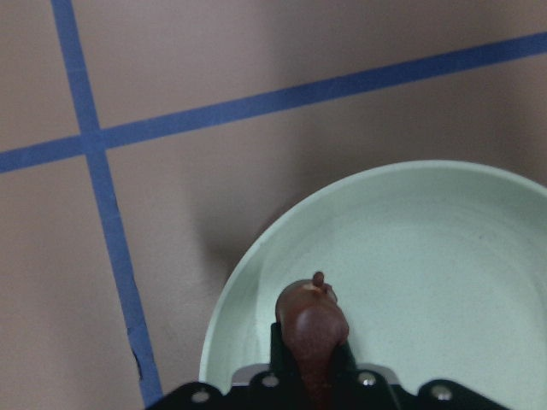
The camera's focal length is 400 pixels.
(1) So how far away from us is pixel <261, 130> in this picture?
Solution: About 19.0 centimeters from the camera.
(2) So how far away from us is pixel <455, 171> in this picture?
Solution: About 16.6 centimeters from the camera.
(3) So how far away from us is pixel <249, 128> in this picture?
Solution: About 19.0 centimeters from the camera.
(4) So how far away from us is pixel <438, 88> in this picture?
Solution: About 18.9 centimeters from the camera.
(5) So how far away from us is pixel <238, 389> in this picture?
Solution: About 11.4 centimeters from the camera.
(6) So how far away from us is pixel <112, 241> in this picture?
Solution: About 19.3 centimeters from the camera.
